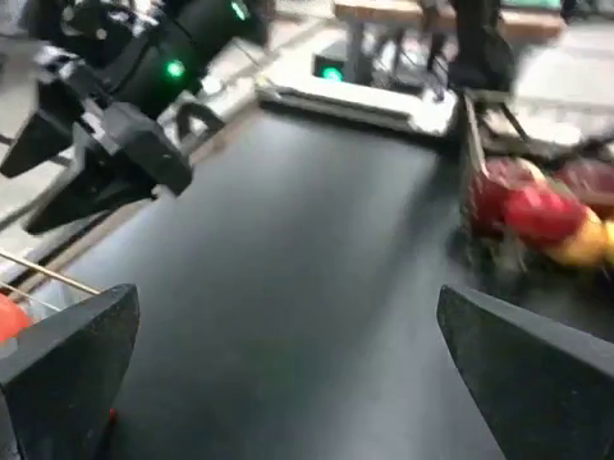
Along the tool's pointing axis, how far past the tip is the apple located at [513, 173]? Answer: 35.1cm.
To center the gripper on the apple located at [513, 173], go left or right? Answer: Right.
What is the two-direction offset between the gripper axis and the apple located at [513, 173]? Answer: Right by 27.1cm, down by 3.6cm.
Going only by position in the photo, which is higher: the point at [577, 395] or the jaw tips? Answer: The jaw tips.
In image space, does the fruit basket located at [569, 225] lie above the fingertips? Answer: Yes.
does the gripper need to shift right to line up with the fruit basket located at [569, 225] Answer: Yes.
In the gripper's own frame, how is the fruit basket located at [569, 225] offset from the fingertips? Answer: Right by 29.0cm, down by 7.1cm, forward by 27.8cm.
